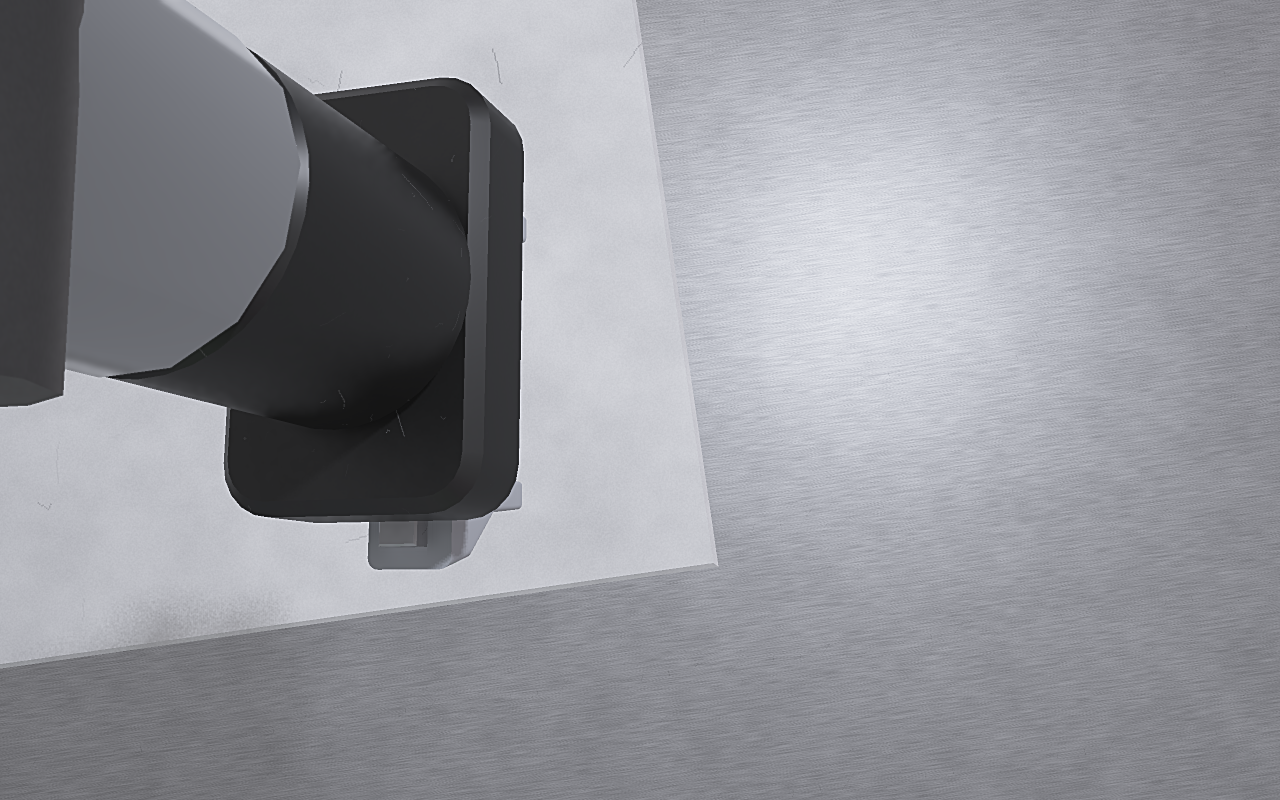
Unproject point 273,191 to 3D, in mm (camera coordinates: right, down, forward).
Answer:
(-53, -30, 183)

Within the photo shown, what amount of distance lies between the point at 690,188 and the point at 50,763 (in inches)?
38.59

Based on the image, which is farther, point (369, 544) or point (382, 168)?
point (369, 544)

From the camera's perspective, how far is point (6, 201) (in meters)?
0.124

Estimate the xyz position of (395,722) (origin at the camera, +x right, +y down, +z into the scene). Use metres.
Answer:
(-0.276, 0.364, 1.423)

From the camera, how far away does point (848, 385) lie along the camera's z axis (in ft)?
4.786

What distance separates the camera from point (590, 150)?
0.557 meters

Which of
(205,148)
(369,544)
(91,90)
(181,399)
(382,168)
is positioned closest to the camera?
(91,90)

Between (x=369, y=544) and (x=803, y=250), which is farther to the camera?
(x=803, y=250)

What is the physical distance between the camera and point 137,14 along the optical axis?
0.158m

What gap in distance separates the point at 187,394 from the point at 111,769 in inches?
54.35

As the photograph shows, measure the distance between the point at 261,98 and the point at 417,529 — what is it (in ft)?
0.374

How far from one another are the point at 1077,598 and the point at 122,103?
1424 mm

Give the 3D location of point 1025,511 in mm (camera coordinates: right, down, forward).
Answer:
(442, 128, 1444)

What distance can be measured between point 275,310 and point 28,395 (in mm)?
53

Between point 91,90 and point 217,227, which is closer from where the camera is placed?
point 91,90

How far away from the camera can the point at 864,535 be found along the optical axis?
1.442 metres

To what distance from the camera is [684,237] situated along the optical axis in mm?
1476

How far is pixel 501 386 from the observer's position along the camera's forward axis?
256 mm

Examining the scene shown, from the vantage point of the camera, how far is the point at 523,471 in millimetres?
543

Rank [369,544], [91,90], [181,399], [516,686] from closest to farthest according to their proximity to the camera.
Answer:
1. [91,90]
2. [369,544]
3. [181,399]
4. [516,686]

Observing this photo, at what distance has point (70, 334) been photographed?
169 mm

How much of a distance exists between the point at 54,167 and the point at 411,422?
0.386 feet
